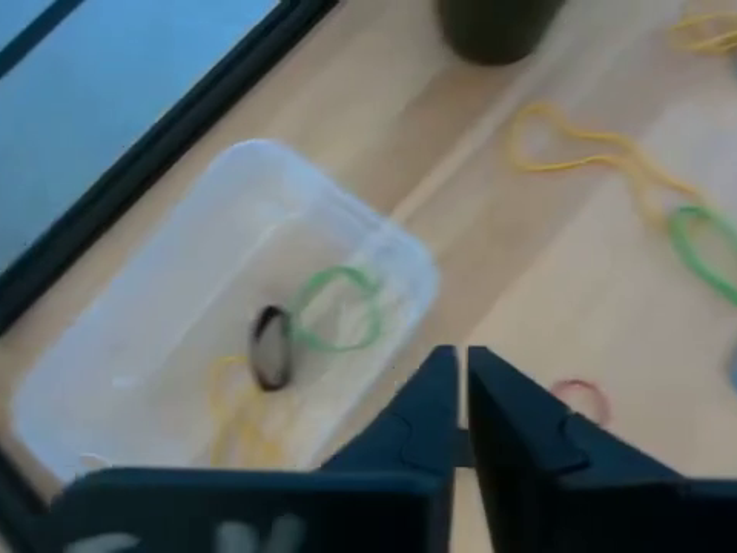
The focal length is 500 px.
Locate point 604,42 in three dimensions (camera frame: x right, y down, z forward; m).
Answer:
(0.172, -0.171, 0.351)

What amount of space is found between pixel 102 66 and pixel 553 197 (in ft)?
4.22

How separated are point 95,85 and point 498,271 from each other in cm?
126.8

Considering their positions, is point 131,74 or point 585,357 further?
point 131,74

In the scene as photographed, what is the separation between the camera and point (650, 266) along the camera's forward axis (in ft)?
1.02

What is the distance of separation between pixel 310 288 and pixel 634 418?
0.723ft

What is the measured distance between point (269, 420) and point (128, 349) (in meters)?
0.11

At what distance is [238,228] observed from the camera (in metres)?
0.35

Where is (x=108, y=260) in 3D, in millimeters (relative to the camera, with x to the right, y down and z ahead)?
(-182, -11, 358)

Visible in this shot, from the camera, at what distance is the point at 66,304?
1.164 ft

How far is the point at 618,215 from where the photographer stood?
1.055ft

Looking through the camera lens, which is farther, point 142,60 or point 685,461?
point 142,60

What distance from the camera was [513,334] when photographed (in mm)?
313

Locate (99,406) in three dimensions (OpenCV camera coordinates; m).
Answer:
(-0.177, 0.086, 0.336)

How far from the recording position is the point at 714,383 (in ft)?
0.95

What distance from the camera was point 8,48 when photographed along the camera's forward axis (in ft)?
4.22

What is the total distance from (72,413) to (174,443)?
0.240 feet

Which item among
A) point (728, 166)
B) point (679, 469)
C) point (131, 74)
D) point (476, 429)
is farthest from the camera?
point (131, 74)

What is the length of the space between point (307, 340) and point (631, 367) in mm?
206

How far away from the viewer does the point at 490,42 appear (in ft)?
1.08

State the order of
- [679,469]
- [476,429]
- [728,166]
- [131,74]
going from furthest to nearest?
[131,74] → [728,166] → [679,469] → [476,429]

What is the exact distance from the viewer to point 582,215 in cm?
32.4
